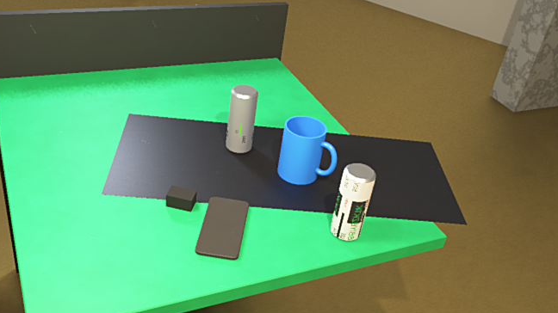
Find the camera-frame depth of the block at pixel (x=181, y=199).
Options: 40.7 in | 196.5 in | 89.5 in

40.7 in

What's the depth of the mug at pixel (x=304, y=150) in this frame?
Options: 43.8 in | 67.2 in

43.8 in

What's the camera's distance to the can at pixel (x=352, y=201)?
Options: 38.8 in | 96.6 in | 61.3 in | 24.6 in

38.8 in

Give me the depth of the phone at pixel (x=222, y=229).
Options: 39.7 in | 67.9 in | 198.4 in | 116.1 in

39.7 in

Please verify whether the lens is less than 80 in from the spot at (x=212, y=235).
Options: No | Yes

Yes

